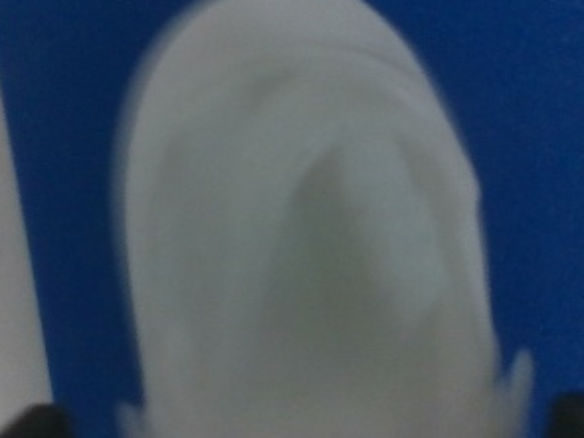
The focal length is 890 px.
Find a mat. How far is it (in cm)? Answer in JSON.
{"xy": [573, 86], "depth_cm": 12.9}
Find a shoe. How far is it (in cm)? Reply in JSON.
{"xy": [315, 264], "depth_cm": 13.7}
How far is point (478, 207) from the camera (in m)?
0.135
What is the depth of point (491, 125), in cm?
13.2
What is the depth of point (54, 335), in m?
0.151
